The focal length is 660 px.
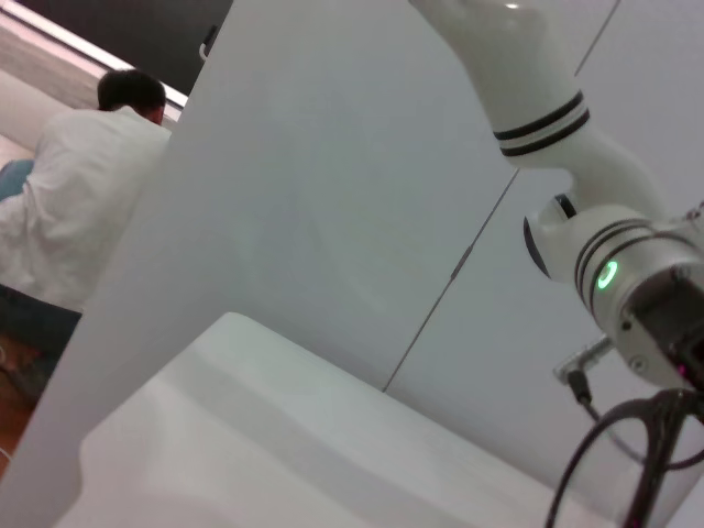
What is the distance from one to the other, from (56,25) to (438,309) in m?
4.078

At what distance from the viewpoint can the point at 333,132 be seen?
2.360ft

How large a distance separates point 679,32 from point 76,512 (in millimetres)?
678

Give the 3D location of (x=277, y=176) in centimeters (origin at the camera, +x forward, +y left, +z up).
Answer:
(73.2, 9.0, 9.8)

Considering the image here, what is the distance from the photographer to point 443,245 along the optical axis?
73.3 centimetres

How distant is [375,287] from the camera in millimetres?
748

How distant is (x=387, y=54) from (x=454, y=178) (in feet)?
0.486

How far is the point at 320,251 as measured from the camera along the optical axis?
2.441ft

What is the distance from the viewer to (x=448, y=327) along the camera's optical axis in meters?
0.750

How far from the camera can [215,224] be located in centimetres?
74.5

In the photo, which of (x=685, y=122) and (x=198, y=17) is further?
(x=198, y=17)

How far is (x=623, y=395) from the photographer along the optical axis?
75.5 cm

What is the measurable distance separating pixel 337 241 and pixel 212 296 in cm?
15.6

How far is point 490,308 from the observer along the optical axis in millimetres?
744

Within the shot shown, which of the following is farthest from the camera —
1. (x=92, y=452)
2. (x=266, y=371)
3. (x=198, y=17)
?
(x=198, y=17)

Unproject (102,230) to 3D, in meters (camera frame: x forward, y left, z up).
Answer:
(1.226, 0.469, 0.065)

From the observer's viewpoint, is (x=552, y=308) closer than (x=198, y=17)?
Yes

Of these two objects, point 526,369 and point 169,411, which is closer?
point 169,411

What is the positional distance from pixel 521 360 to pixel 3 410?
3.156ft

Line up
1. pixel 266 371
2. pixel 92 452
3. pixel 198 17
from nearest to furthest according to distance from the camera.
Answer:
pixel 92 452 → pixel 266 371 → pixel 198 17

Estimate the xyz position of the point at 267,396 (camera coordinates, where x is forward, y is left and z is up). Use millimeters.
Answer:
(603, 83, -118)

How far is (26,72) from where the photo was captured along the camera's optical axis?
3651 millimetres

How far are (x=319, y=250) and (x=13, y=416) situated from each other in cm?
81.1
